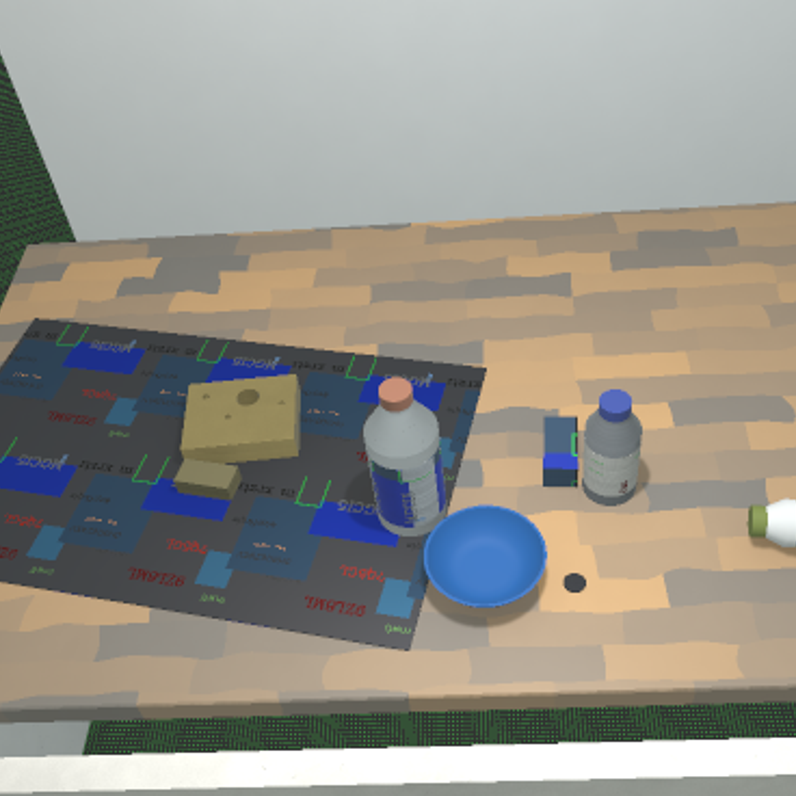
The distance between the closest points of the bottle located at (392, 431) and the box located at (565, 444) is 99 millimetres.
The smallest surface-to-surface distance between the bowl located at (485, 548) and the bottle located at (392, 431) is 14 millimetres.
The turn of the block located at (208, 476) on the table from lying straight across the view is 15 degrees.
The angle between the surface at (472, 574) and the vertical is 90 degrees.
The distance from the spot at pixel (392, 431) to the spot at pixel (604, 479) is 218 millimetres.
